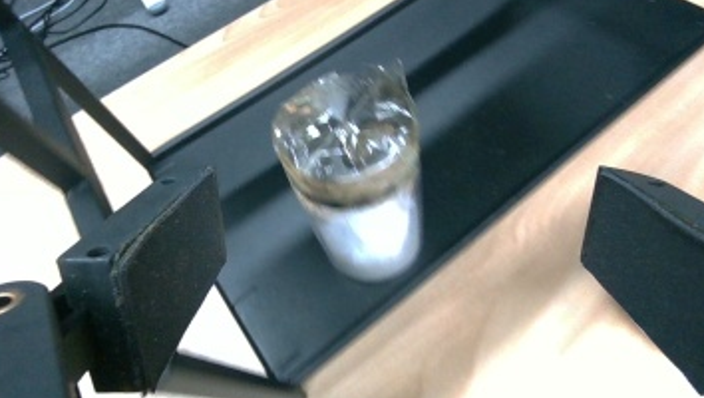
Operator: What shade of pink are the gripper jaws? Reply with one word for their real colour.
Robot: Black
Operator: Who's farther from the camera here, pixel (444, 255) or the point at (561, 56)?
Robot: The point at (561, 56).
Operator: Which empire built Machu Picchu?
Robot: Machu Picchu was built by the Inca Empire.
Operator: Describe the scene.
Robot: A blurry container with a shiny, clear upper part and a whitish lower part is on a long black surface. Light wood-toned surfaces lie on either side of it, and dark gripper jaws show at the left and right edges. Some cables lie on a dark floor in the top left corner.
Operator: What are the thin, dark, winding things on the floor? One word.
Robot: Cables
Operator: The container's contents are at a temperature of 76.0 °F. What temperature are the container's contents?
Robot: The container's contents are at 76.0 °F.
